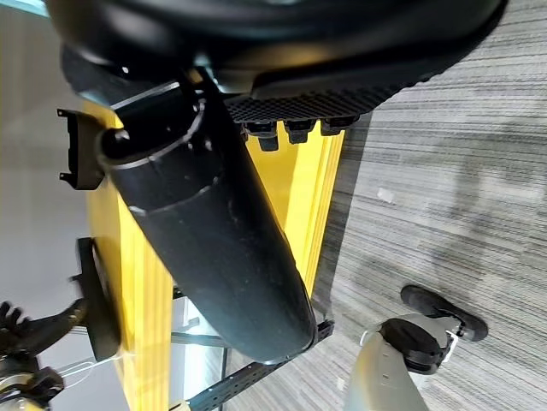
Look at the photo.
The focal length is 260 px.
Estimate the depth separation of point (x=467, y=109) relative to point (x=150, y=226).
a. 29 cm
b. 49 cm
b.
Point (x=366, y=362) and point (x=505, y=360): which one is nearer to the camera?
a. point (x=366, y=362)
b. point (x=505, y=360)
a.
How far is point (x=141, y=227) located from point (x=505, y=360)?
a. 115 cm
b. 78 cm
b.
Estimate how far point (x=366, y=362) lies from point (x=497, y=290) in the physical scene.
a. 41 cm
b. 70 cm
a.
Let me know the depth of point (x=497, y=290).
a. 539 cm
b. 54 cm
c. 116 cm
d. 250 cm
b.
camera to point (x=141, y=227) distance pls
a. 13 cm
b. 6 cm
b.
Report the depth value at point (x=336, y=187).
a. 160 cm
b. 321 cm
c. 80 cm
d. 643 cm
c.
